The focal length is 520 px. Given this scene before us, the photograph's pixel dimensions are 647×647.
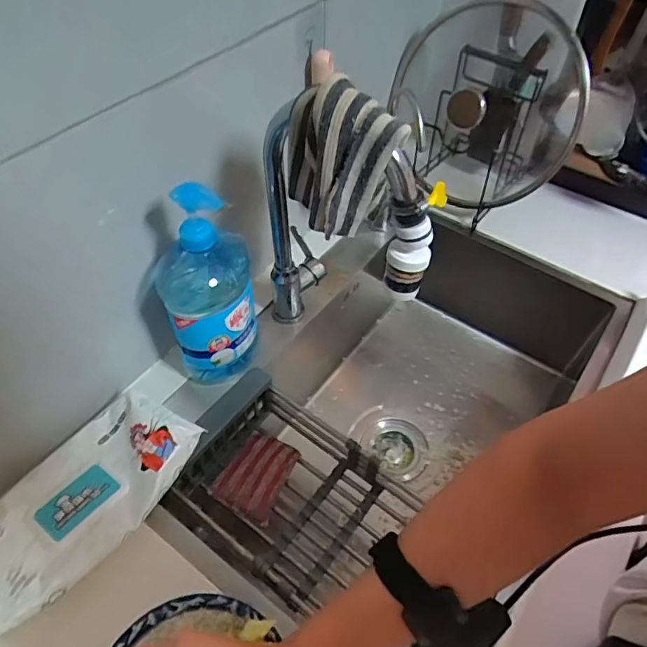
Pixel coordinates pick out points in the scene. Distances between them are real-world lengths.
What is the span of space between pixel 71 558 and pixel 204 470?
0.201 m

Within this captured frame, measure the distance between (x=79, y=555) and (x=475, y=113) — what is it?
2.478 feet

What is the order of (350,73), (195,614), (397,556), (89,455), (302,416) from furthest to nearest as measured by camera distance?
1. (350,73)
2. (302,416)
3. (89,455)
4. (195,614)
5. (397,556)

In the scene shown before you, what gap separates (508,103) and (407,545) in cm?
74.8

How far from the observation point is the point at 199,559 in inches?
21.93

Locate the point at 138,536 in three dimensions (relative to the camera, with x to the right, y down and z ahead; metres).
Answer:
(-0.202, 0.232, 0.564)

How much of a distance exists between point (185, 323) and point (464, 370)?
0.560 metres

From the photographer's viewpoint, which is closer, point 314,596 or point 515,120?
point 314,596

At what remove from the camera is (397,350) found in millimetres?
970

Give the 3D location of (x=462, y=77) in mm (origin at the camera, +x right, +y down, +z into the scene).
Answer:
(231, -410, 859)

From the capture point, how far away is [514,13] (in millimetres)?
754

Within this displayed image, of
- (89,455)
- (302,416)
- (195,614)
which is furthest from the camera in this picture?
(302,416)

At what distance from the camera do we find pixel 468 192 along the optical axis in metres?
1.011

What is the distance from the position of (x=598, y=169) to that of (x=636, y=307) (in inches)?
10.16

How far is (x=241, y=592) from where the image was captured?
0.544m

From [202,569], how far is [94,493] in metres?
0.144

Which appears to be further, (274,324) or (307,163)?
(274,324)

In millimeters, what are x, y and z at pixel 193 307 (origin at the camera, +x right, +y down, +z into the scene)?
(-149, -19, 590)

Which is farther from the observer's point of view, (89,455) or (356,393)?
(356,393)

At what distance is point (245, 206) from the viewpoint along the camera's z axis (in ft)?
2.572

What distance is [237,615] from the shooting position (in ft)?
1.566

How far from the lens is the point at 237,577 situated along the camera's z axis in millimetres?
548

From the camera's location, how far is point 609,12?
28.86 inches
